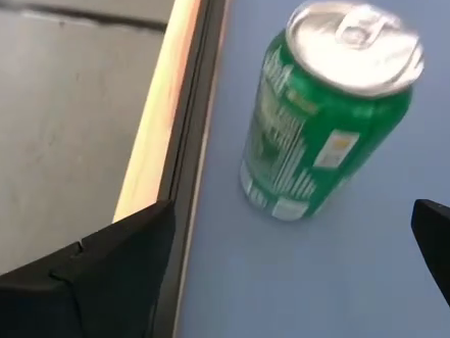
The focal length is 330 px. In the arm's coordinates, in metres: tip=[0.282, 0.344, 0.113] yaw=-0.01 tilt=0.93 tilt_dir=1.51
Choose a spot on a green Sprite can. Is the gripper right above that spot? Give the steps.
Green Sprite can: at (344, 65)
Spot straight below the gripper: (271, 288)
Error right in the image ≈ 0.021 m
Error up in the image ≈ 0.060 m
Image right, in the arm's axes = (cos(yaw), sin(yaw)) = (cos(-0.01), sin(-0.01)) = (1.000, -0.010)
Image up, in the arm's axes = (-sin(yaw), cos(yaw)) = (0.010, 1.000)
Move = error right * image right + error up * image up = 0.021 * (1.000, -0.010) + 0.060 * (0.010, 1.000) = (0.022, 0.060) m
New position = tip + move = (0.282, 0.344) + (0.022, 0.060) = (0.304, 0.404) m
Distance to move = sqrt(0.022^2 + 0.060^2) = 0.064 m
Lined up (within 0.02 m)? 0.064 >= 0.02, so no
